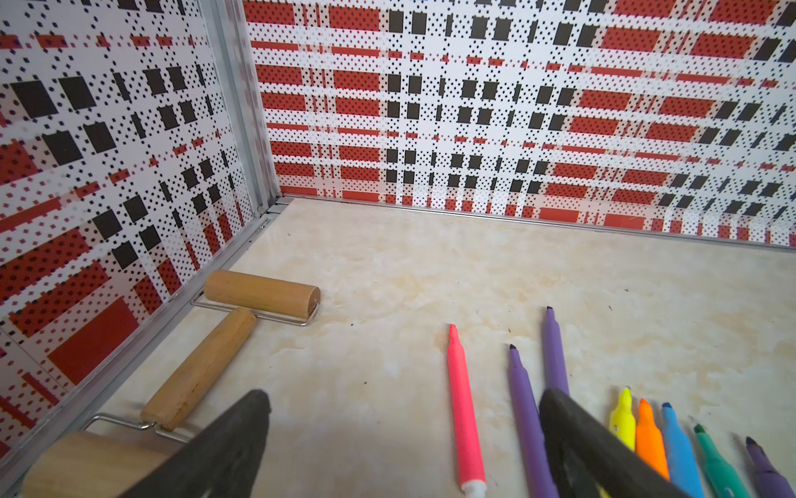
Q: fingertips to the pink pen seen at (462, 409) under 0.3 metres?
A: yes
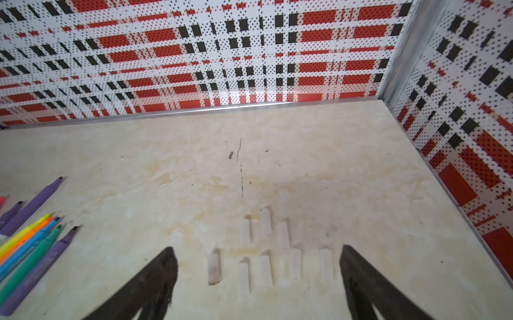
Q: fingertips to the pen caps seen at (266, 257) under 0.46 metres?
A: yes
